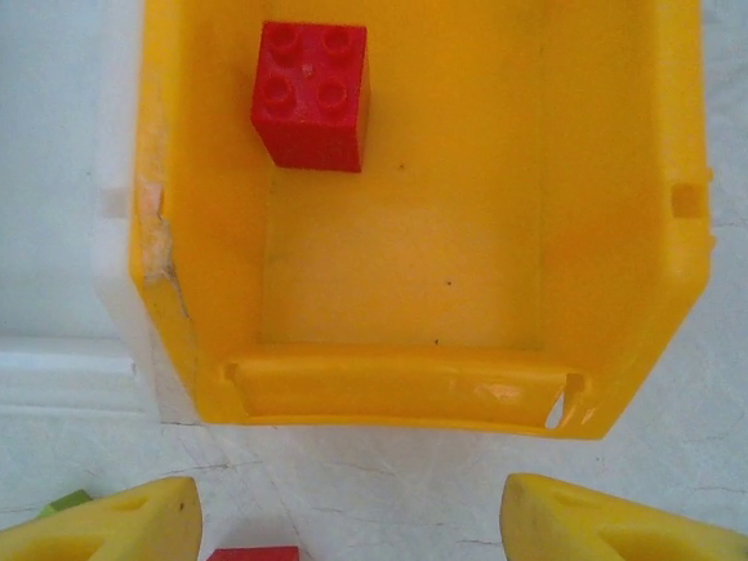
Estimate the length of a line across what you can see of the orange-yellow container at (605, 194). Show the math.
Actual size ≈ 12.5 cm
Opposite edges: (115, 219), (709, 219)
Size in pixels = 709 - 115 = 594 px
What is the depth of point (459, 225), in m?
0.180
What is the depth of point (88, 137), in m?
0.197
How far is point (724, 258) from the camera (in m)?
0.173
